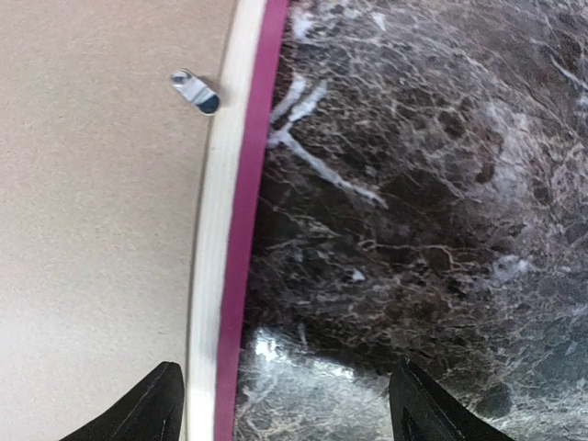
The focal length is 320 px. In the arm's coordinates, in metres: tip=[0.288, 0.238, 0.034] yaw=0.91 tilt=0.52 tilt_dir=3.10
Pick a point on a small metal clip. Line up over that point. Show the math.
Small metal clip: pixel (186, 83)
Spot straight below the gripper: (305, 352)
Gap right in the picture ≈ -0.035 m
Gap up in the picture ≈ 0.100 m
Picture right, in the arm's axes = (cos(yaw), sin(yaw)) = (cos(0.91), sin(0.91)) = (0.614, 0.790)
Picture up, in the arm's axes = (-sin(yaw), cos(yaw)) = (-0.790, 0.614)
Move = gap right · picture right + gap up · picture up = -0.035 · (0.614, 0.790) + 0.100 · (-0.790, 0.614) = (-0.100, 0.034) m
New position = tip + move = (0.288, 0.238) + (-0.100, 0.034) = (0.188, 0.272) m
Length of the move = √((-0.100)² + 0.034²) = 0.106 m
Already lined up (within 0.02 m)? 0.106 ≥ 0.02, so no
